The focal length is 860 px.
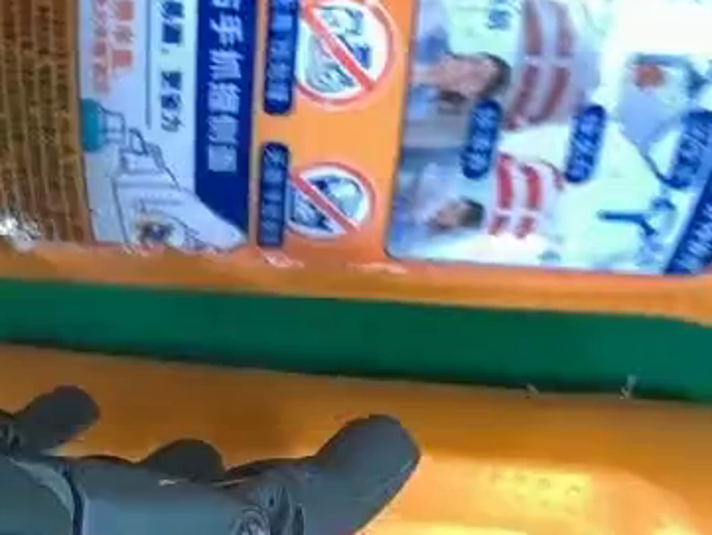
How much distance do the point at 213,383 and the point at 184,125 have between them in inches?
4.05

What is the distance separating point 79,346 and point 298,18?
0.142m

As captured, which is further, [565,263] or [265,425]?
[265,425]

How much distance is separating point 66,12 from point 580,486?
0.147 m

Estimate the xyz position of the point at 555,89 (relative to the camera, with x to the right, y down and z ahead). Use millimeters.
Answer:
(27, -25, 124)

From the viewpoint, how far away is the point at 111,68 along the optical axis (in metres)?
0.116

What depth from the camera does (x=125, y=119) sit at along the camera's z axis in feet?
0.394

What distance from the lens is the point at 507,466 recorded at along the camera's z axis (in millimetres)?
198

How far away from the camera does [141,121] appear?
12.1 cm

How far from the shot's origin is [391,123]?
0.124 m

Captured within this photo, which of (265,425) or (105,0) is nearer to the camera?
(105,0)

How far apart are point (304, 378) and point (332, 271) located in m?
0.082

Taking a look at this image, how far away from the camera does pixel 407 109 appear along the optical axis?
0.123 m

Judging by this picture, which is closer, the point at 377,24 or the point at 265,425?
the point at 377,24

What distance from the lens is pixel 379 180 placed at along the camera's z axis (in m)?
0.129

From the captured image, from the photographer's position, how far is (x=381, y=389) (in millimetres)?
216

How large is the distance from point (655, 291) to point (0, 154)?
0.106 m

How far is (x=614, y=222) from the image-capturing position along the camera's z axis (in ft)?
0.447

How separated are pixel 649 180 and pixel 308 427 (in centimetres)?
10.2

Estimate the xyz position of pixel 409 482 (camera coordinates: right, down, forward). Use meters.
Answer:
(0.011, 0.047, 0.194)

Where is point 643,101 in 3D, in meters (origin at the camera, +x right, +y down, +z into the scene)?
(0.039, -0.023, 0.126)
